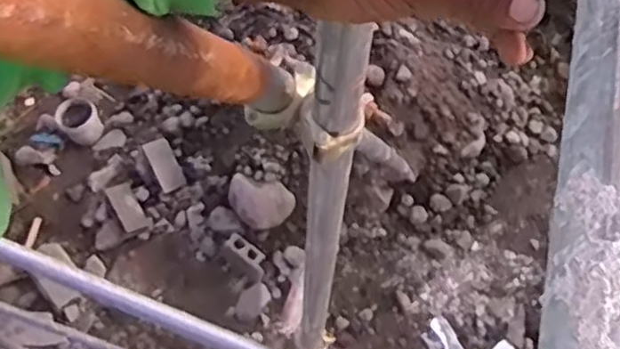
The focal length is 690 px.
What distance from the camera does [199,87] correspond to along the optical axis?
48.8 cm

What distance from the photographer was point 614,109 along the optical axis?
229mm

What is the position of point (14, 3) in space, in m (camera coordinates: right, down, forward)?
(-0.109, -0.065, 0.267)

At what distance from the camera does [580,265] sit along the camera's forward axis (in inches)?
8.02

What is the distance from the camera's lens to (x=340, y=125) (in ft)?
2.33

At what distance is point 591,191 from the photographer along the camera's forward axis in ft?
0.71

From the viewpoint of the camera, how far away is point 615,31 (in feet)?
0.82

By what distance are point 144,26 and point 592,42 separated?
0.759ft

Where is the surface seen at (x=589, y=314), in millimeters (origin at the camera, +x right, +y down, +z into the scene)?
(79, 39, 193)

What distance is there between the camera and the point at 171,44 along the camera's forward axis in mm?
409

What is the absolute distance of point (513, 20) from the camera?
0.35 m

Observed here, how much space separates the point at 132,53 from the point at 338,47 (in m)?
0.26

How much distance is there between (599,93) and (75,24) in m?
0.22

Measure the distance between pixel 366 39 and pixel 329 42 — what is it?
1.27 inches

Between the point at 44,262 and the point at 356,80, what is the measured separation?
1538 mm

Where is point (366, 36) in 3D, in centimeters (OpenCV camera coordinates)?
(4.9, -11.8, 58.5)

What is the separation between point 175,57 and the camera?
1.375ft

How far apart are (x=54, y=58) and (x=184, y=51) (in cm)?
12.0
